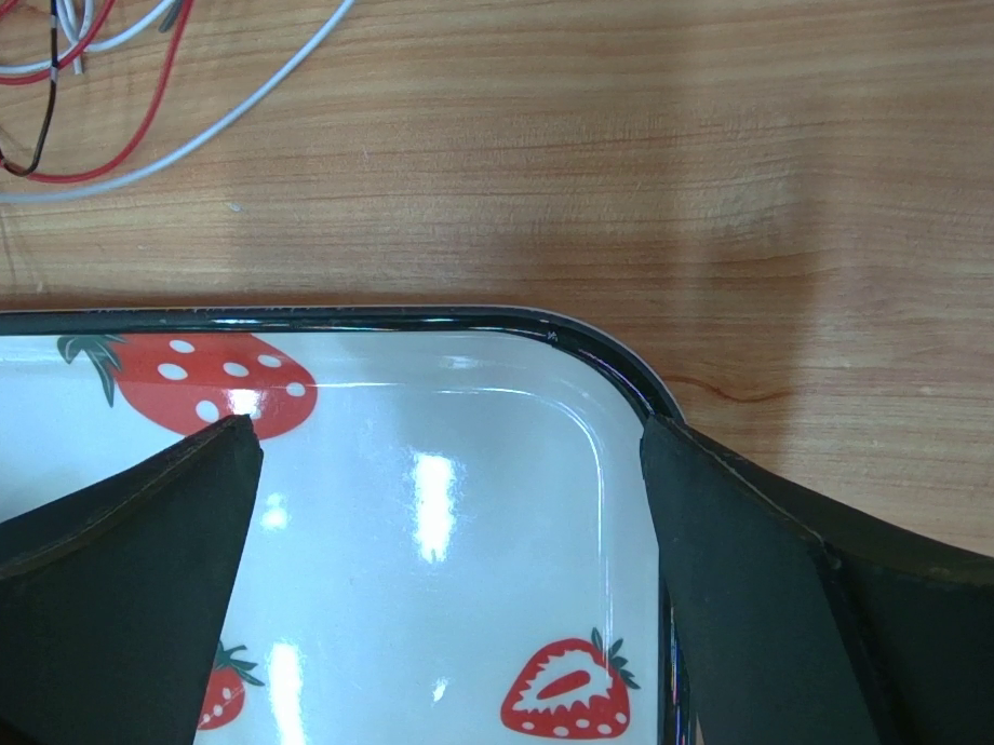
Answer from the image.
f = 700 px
How much space is there between your fingertips and the tray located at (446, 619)?
Approximately 0.073 meters
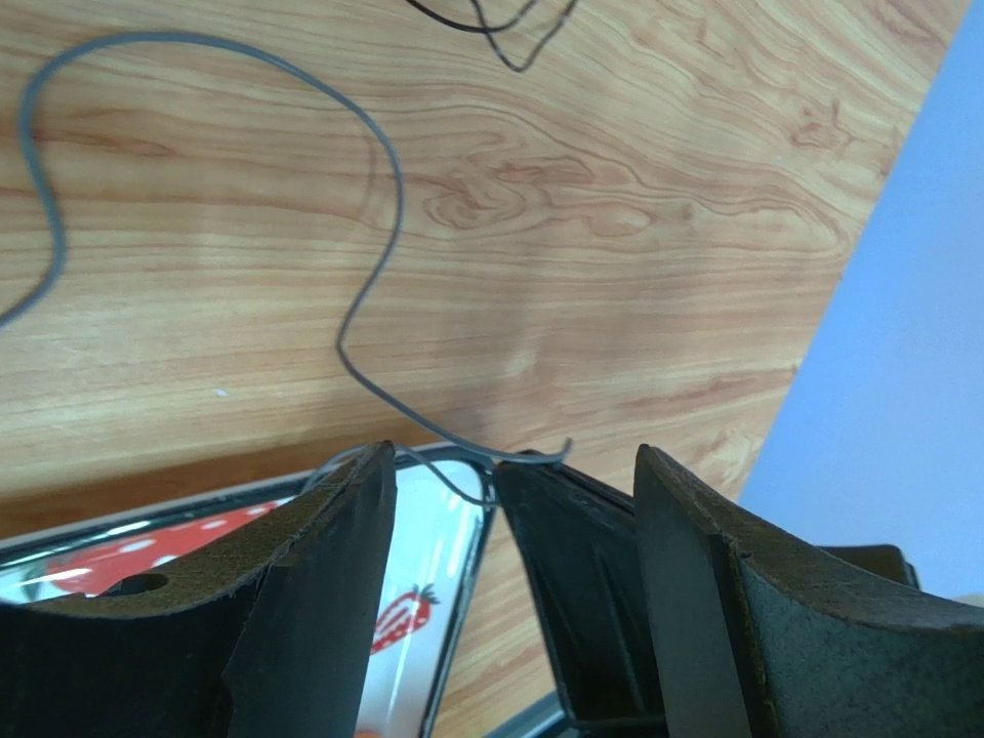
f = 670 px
How much space is there between your fingertips and the white strawberry-printed tray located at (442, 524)?
Approximately 0.158 meters
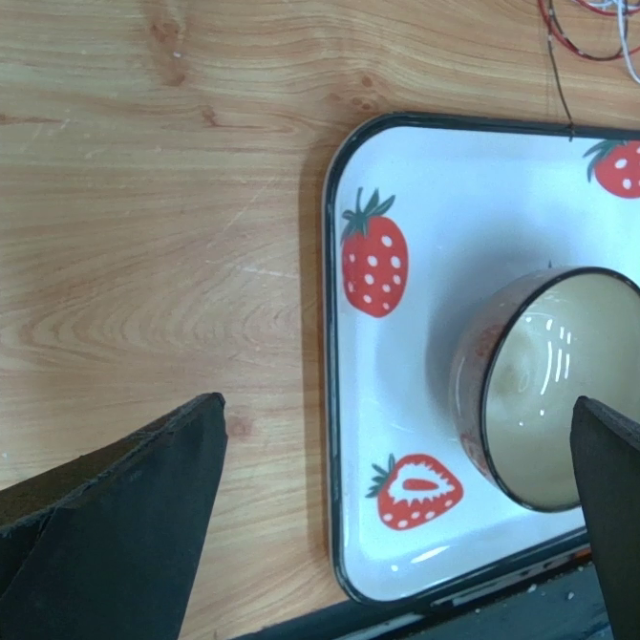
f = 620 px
How much space is there between your fingertips and the white tray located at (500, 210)?
Approximately 0.227 meters
